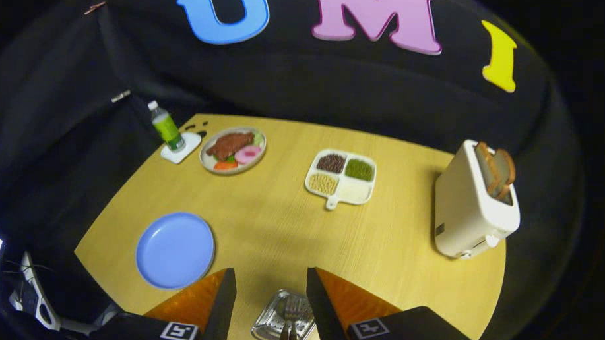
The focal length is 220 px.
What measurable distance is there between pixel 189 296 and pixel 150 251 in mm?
431

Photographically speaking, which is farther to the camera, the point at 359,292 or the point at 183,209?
the point at 183,209

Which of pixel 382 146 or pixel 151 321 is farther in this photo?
pixel 382 146

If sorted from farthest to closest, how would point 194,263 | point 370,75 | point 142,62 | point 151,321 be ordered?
point 142,62, point 370,75, point 194,263, point 151,321

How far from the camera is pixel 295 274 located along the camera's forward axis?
34.8 centimetres

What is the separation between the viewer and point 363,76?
1.856 ft

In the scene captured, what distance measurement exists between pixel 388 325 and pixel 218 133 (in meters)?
0.731

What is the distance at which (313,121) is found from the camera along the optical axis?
2.464 ft

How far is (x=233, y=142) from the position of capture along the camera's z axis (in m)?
0.620

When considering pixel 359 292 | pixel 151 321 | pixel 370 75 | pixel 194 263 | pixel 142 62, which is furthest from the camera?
pixel 142 62

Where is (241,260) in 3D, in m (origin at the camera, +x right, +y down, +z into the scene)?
(-0.115, 0.201, 0.373)

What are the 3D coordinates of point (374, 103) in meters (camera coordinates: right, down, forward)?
(0.229, -0.239, 0.625)

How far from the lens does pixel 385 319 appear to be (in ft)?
0.210

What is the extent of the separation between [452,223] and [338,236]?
22.7 cm

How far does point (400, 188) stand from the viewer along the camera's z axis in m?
0.484

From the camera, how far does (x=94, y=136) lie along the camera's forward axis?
0.655 m

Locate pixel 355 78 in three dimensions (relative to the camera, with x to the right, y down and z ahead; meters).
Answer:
(0.166, -0.312, 0.579)

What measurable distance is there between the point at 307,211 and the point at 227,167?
26.8cm

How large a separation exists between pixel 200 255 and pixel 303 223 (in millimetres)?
230

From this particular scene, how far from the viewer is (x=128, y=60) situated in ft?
2.081

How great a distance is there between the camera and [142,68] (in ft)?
2.264

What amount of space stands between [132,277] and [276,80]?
0.773 metres

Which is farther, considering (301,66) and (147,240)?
(301,66)
